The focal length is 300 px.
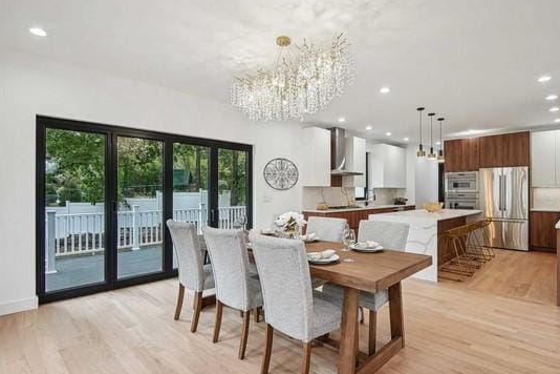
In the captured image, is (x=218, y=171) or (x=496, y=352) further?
(x=218, y=171)

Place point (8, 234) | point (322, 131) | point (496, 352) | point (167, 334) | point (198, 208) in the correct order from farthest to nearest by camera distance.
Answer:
point (322, 131), point (198, 208), point (8, 234), point (167, 334), point (496, 352)

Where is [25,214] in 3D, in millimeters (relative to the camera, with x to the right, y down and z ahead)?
(-2604, 289, 3301)

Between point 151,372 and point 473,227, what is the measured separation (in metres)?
4.71

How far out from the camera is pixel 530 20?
2.36 m

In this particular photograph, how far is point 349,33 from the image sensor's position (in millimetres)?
2648

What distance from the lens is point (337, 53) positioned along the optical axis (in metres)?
2.48

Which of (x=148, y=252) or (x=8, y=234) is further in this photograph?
(x=148, y=252)

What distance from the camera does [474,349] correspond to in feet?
7.34

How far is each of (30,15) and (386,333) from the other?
12.9 ft

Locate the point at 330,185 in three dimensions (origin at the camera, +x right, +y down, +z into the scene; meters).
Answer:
(1.09, -0.03, 6.38)

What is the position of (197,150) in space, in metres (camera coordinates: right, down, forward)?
(-1.23, -0.54, 4.69)

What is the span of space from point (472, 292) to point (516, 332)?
3.47 feet

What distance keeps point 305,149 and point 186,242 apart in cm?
366

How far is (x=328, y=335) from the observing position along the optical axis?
2529 millimetres

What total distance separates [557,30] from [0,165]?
5278mm

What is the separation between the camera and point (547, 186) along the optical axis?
5.73 metres

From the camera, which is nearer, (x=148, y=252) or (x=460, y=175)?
(x=148, y=252)

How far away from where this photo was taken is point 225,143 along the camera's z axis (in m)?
4.95

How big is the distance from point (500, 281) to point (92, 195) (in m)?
5.37

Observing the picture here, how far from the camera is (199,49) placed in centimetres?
307

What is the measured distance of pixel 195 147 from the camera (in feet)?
15.3

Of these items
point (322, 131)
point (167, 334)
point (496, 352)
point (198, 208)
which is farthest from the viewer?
point (322, 131)
